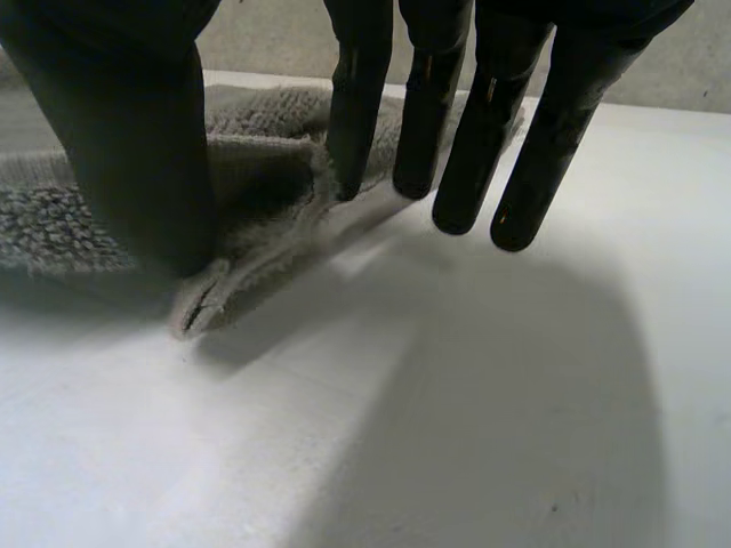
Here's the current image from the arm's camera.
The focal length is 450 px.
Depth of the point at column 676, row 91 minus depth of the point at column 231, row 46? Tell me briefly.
Looks like -21.2 cm.
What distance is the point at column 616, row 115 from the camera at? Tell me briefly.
Maybe 47.8 cm.
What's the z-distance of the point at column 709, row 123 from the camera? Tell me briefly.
45.4 cm or so.
